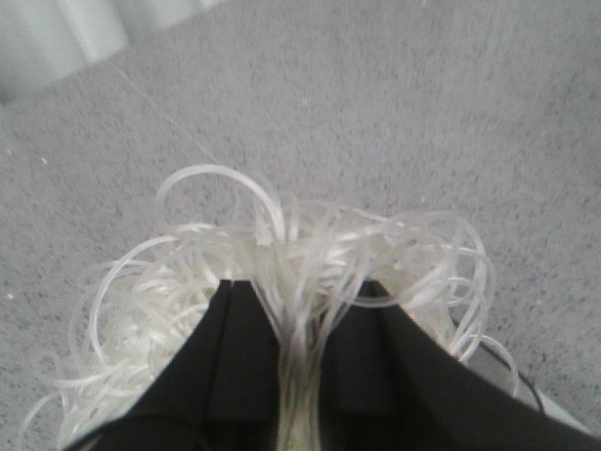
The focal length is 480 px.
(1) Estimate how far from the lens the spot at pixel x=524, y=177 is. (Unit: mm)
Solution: 315 millimeters
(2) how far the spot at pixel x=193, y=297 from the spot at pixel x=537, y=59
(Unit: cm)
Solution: 37 centimeters
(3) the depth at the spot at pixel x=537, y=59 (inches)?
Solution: 15 inches
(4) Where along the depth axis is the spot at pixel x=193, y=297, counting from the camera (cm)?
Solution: 14 centimeters
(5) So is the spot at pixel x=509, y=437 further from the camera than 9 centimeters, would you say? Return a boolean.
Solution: false
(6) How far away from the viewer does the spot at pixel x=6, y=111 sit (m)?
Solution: 0.42 meters
